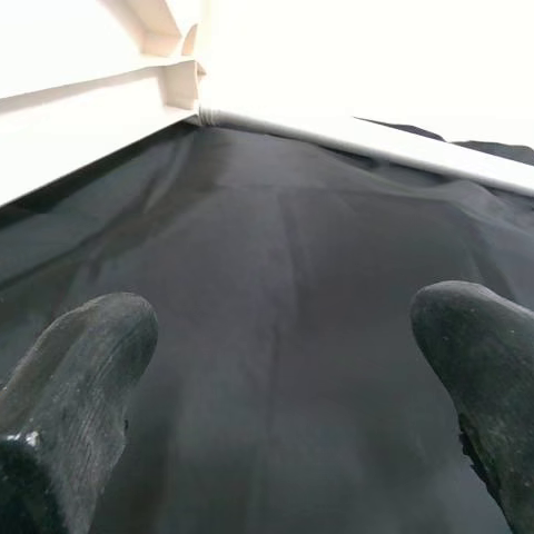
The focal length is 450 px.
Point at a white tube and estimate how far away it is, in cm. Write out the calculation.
Pixel: (354, 136)
Opposite edges: (393, 160), (400, 131)
Apparent size = √((400 − 393)² + (160 − 131)²) = 30 px
Actual size ≈ 2.7 cm
Distance from the camera = focal length × actual size ÷ apparent size = 450 × 2.7 ÷ 30 = 40.5 cm
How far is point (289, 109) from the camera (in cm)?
44.4
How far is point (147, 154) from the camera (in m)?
0.38
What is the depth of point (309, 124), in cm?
43.4
